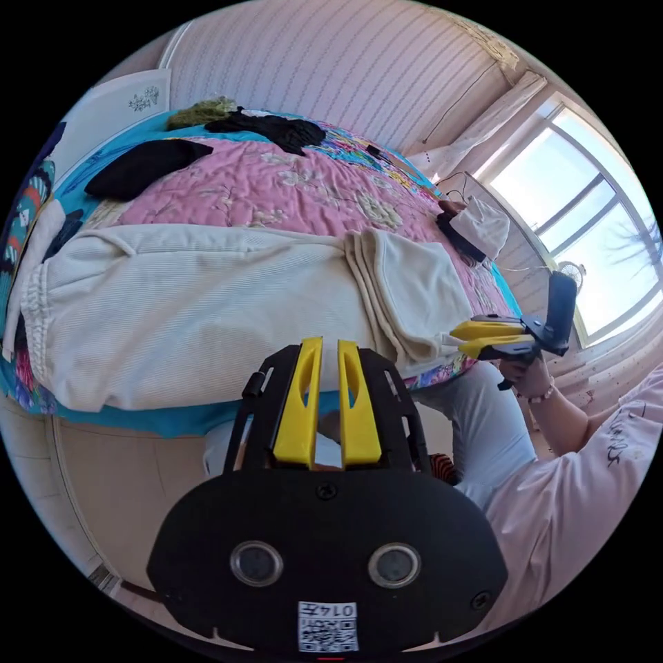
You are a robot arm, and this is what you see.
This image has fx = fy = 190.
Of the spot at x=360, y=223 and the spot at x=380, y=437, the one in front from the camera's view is the spot at x=380, y=437.
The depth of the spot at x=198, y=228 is 21.5 cm.
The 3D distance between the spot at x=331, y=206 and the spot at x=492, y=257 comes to 76.3 cm.
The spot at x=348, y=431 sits 6.8 cm from the camera.
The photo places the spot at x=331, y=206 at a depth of 49.5 cm.
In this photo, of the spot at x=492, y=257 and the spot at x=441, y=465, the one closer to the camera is the spot at x=441, y=465.
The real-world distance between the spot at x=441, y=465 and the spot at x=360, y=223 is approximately 70.2 cm.
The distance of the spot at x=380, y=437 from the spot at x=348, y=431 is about 1.2 cm.
